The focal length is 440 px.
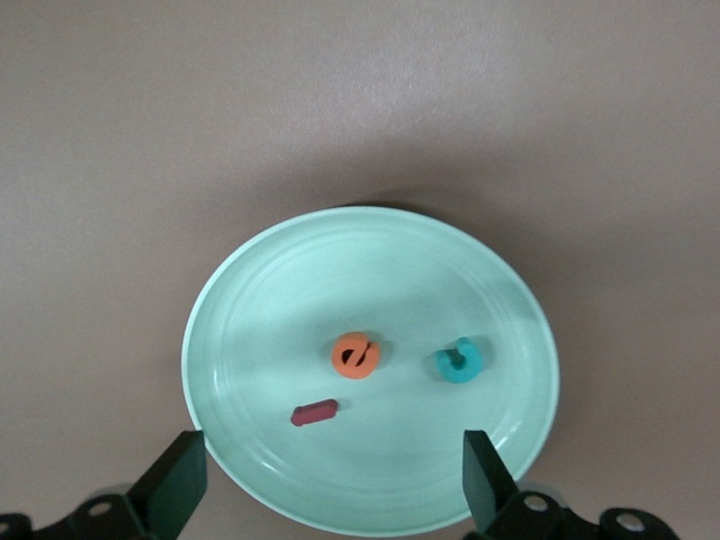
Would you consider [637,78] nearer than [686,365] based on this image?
Yes

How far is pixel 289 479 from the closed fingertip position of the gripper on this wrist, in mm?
120

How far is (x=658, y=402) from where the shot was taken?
0.802ft

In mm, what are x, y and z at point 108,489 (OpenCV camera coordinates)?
(-175, 148, 297)

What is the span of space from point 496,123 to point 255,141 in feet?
0.386

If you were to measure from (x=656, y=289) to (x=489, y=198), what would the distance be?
101 millimetres

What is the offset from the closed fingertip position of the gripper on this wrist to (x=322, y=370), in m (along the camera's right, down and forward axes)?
(-0.013, -0.008, 0.084)

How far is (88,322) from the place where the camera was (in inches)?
10.12

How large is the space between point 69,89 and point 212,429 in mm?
193

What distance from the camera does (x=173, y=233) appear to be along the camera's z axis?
0.236 metres

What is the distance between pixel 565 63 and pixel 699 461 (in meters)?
0.238

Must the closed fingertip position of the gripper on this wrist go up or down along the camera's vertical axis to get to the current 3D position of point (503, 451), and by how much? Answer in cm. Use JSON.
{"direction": "down", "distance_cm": 3.7}

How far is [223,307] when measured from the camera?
232 millimetres

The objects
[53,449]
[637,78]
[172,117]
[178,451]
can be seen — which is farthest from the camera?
[53,449]

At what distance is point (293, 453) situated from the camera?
263 mm

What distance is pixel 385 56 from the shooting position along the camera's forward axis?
20.1 cm

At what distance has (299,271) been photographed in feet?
0.750

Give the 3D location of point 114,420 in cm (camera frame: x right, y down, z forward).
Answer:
(-16.0, 9.3, 27.8)

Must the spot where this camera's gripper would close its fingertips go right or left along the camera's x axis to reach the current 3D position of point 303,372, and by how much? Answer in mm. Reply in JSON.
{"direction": "left", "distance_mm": 24}

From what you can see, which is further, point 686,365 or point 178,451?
point 686,365

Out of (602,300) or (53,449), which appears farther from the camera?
(53,449)

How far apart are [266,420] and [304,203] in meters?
0.130

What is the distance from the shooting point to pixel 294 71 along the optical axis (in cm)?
20.6

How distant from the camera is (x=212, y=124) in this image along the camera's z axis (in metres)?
0.216

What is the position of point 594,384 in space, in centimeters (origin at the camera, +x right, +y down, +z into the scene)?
(13.0, 6.2, 24.4)

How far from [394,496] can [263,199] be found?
190 mm

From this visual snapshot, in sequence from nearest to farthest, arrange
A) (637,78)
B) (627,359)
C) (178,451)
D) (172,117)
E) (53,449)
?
(178,451) < (637,78) < (172,117) < (627,359) < (53,449)
